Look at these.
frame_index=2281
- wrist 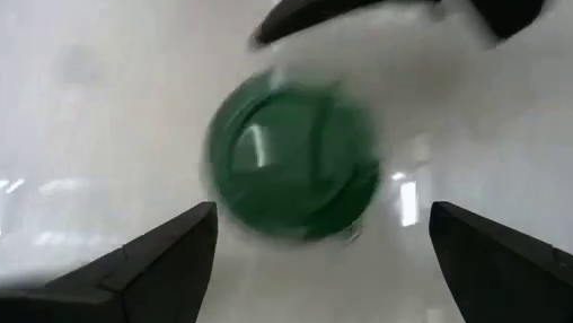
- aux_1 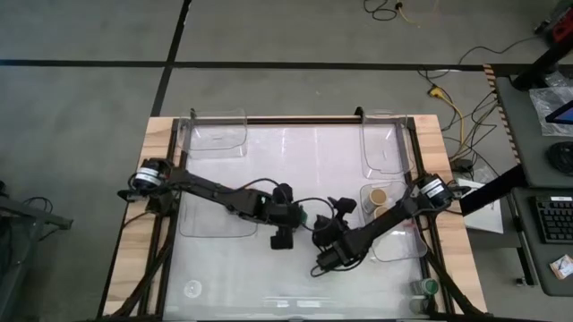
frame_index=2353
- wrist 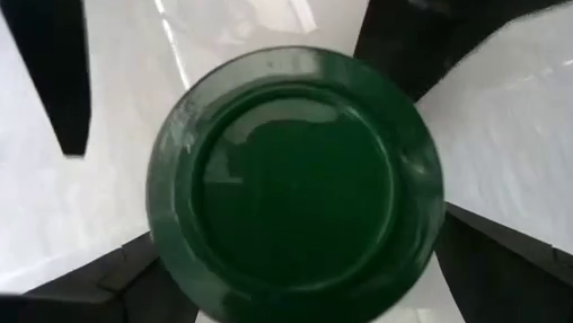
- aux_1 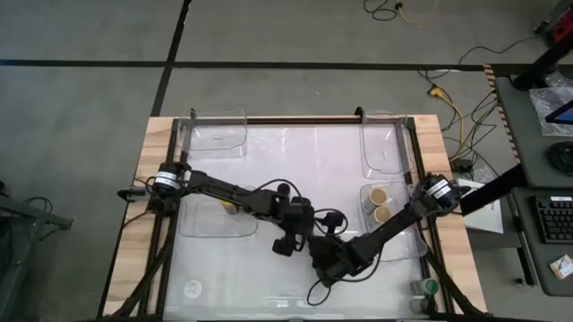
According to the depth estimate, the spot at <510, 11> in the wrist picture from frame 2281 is 115 mm from the camera.
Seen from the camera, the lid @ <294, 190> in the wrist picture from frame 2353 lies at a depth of 66 mm.
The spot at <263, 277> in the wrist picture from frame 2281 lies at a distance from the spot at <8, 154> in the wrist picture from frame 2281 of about 175 mm.
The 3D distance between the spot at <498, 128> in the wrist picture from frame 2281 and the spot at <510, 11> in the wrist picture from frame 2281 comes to 77 mm.
